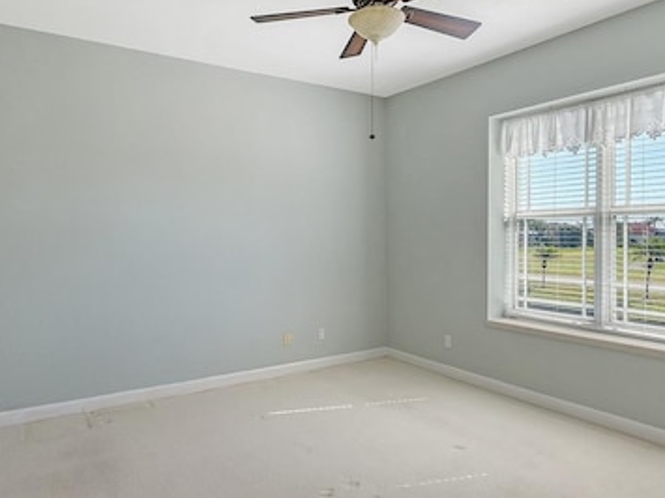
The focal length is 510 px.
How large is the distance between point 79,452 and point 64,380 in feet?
2.58

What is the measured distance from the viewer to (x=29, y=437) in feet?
10.8

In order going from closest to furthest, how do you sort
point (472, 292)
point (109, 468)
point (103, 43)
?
point (109, 468) < point (103, 43) < point (472, 292)

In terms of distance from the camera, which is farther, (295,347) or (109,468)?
(295,347)

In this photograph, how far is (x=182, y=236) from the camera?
4222 mm

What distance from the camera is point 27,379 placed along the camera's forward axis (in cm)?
356

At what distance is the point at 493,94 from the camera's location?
4295mm

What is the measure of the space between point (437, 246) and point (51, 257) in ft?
10.8

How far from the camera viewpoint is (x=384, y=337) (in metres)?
5.56

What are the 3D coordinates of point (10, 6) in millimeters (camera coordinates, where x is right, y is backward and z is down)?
(-2061, -3105, -1551)

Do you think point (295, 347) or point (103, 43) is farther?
point (295, 347)

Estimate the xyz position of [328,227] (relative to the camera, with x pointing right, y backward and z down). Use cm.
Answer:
(-5, -512, -22)

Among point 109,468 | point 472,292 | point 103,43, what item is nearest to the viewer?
point 109,468

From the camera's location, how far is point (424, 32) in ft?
11.9

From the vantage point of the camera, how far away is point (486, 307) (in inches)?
176

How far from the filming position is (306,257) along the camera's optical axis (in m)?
4.97

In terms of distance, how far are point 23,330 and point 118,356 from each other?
2.30ft

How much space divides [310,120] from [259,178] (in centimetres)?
81

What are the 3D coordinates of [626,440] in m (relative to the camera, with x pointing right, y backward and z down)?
(1.85, -3.40, 1.20)

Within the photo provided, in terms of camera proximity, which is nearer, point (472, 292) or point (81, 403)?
point (81, 403)

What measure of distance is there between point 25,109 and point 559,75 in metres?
3.87

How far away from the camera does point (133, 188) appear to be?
3960 mm

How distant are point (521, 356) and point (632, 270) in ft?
3.43
